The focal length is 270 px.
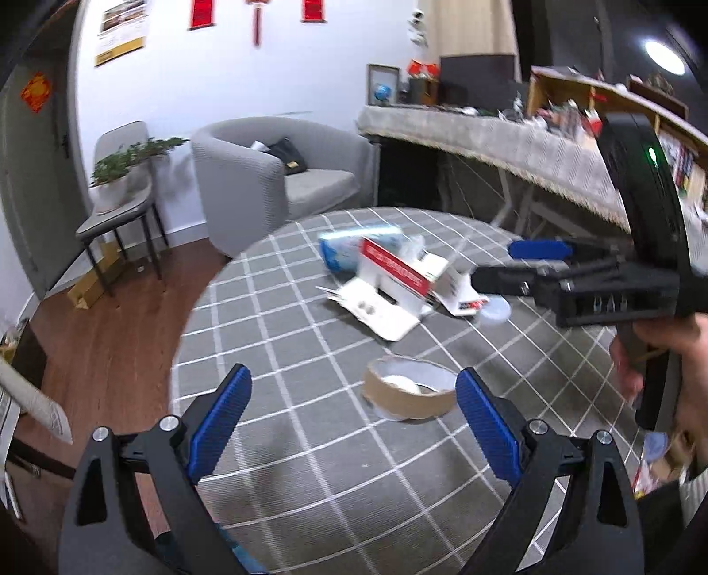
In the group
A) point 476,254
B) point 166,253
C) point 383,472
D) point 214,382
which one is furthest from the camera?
point 166,253

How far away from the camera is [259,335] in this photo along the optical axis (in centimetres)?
21.1

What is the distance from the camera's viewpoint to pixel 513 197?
104.6 centimetres

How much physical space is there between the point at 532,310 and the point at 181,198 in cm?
167.7

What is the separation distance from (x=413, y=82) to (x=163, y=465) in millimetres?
1940

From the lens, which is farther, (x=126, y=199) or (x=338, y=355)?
(x=126, y=199)

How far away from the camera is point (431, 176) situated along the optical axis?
1.64 meters

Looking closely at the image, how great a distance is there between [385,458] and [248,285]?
8.04 inches

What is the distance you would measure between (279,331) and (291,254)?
0.392 feet

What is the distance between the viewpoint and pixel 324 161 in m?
1.24

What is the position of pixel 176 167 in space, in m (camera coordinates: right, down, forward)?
(-0.983, -0.703, 1.169)

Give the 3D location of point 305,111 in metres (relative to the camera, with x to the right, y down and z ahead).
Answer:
(-0.271, -1.060, 1.318)

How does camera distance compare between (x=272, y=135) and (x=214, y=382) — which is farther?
(x=272, y=135)

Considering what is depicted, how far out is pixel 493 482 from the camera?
0.383ft

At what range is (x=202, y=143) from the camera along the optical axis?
2.666ft

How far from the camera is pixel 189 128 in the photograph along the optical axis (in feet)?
3.53

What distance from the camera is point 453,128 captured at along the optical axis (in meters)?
0.93

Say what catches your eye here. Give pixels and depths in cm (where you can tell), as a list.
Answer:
- pale round lid (496, 312): 22.0 cm
- blue packet (350, 250): 24.4 cm
- grey checked cloth (275, 336): 21.1 cm
- long cluttered counter (509, 142): 72.4 cm
- brown tape ring (409, 394)
